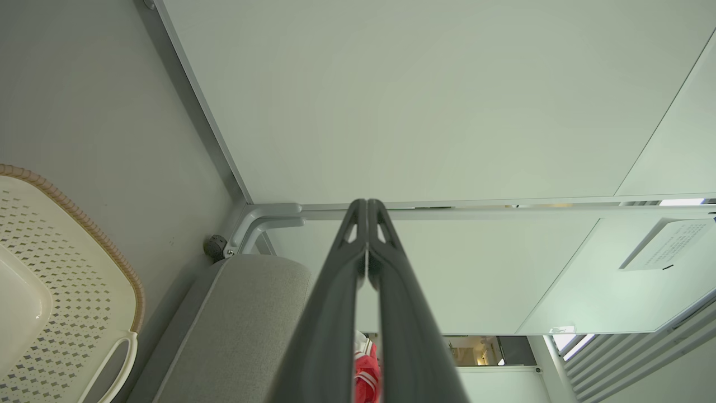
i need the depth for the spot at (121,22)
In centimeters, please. 51.6
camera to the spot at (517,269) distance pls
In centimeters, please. 107.7
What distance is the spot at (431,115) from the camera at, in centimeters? 67.0
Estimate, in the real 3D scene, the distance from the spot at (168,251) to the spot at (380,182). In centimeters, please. 57.3
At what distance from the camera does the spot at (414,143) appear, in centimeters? 72.5
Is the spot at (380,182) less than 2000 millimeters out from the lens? Yes.
